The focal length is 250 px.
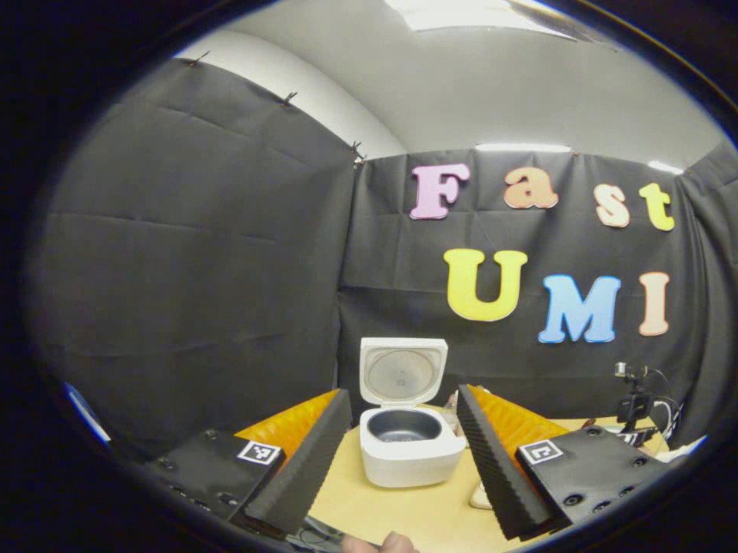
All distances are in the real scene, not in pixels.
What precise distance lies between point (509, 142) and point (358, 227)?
2601 millimetres

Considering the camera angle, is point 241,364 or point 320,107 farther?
point 320,107

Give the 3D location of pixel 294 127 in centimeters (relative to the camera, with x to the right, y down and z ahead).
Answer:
(-39.6, -81.4, 95.3)

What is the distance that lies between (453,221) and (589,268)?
26.02 inches

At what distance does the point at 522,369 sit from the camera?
0.788m

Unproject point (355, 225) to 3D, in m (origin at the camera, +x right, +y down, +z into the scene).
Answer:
(-0.078, -0.317, 1.317)

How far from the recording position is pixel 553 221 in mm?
812

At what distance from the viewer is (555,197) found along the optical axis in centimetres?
81.2

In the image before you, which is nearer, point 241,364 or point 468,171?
point 241,364

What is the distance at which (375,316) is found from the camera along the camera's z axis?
114.3 centimetres

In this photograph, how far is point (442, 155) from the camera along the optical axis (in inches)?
45.79

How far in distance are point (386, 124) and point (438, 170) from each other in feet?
7.167

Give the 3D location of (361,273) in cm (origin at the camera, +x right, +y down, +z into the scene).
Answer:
(-3.7, -1.5, 122.6)

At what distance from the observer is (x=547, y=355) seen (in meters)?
0.741

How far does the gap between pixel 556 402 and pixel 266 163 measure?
5.458 feet

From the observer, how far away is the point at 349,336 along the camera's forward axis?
1.186m

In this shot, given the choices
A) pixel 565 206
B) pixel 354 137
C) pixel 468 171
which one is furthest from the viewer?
pixel 354 137

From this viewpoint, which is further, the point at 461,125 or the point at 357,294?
the point at 461,125

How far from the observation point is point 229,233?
0.753 m

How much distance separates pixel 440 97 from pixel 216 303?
2860 mm

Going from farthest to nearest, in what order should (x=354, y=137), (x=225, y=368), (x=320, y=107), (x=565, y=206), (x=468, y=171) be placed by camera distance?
(x=354, y=137) → (x=320, y=107) → (x=468, y=171) → (x=565, y=206) → (x=225, y=368)

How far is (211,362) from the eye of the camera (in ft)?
2.152

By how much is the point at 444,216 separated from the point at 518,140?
2.414 m
